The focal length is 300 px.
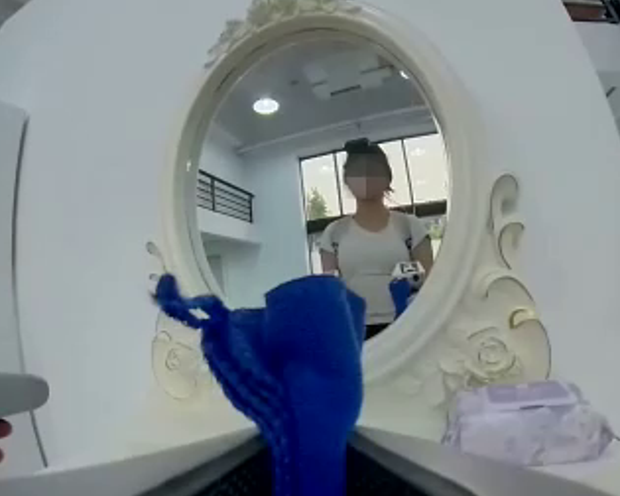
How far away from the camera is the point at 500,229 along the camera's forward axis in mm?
338

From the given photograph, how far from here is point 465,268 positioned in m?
0.343

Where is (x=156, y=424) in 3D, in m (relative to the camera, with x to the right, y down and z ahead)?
(-0.311, 0.347, 0.498)

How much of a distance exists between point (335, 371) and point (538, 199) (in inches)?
15.91

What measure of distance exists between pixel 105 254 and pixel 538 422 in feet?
2.604

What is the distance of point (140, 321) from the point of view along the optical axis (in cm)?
53.3

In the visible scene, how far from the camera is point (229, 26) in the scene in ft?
1.607

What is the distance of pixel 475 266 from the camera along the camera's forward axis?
13.45 inches

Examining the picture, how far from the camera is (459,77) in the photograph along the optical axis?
386 millimetres

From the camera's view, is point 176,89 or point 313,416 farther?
point 176,89

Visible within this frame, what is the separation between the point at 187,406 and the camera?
0.477 m

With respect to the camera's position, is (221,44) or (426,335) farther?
(221,44)

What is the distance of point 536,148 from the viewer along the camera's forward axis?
34.8cm

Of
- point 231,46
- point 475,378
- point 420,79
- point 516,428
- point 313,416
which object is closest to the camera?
point 313,416

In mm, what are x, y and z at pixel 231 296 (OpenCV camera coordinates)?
(-145, 87, 530)

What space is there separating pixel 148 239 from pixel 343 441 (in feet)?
1.872

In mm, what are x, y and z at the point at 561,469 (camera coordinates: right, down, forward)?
(244, 208, 187)

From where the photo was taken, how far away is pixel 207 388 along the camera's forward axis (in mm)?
469

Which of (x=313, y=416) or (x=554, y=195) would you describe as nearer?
(x=313, y=416)

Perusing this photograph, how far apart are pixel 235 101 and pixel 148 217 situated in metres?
0.287

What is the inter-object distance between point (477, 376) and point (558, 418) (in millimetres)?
119

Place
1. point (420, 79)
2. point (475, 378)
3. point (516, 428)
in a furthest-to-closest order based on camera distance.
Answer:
point (420, 79), point (475, 378), point (516, 428)

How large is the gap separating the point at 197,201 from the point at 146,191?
0.113 metres
